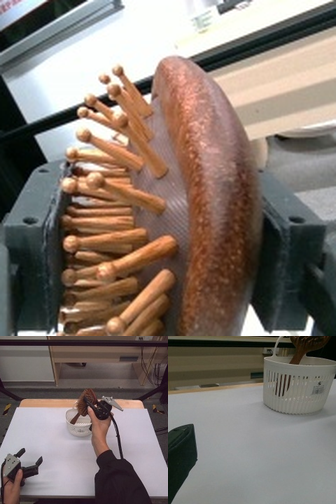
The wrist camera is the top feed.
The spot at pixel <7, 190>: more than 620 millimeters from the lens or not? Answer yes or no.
yes

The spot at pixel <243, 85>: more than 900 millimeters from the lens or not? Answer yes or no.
yes

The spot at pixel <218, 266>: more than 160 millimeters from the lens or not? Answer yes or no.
no

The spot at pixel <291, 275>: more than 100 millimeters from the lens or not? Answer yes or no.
no

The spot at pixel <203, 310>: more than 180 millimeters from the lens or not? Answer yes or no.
no

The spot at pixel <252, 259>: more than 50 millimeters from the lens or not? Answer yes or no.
yes

